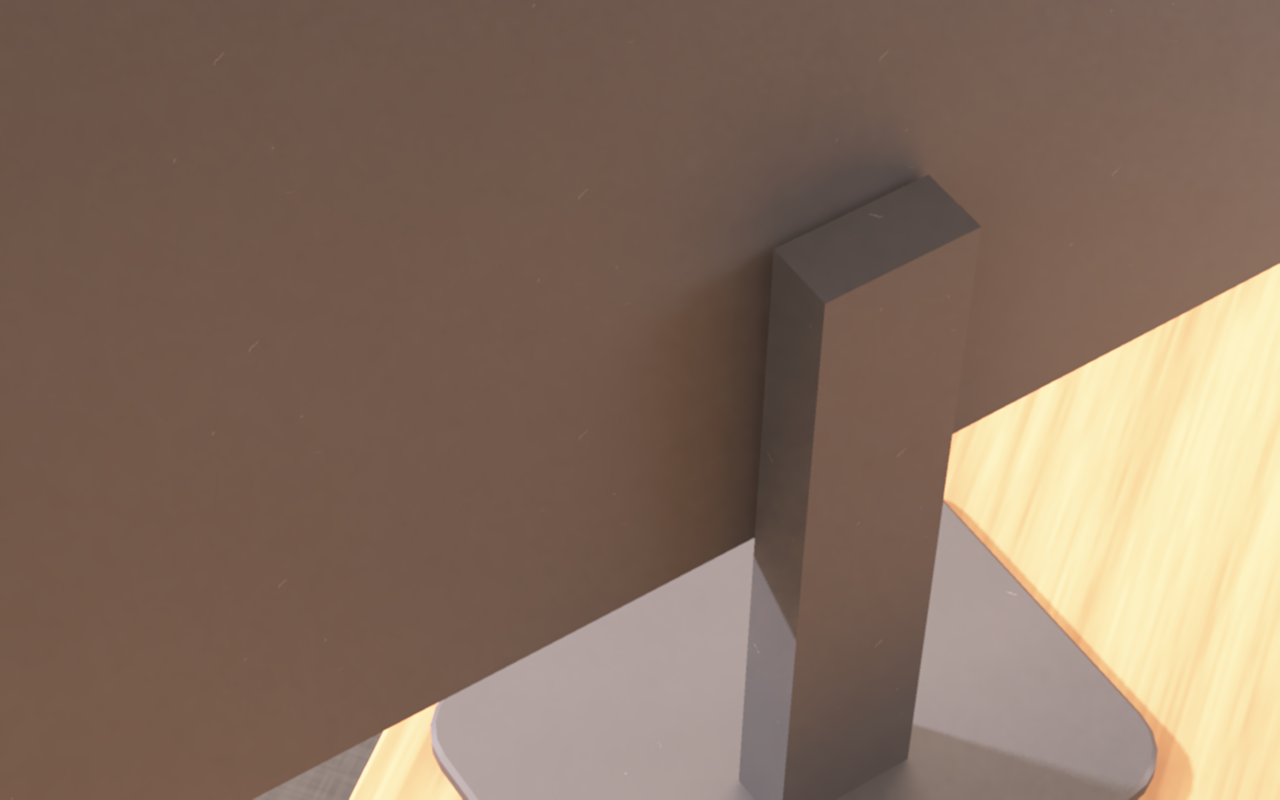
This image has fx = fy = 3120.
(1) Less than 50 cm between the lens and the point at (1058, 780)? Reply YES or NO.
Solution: NO
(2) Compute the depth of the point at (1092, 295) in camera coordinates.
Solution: 101.1 cm
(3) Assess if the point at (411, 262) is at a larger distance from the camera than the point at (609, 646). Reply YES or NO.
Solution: NO
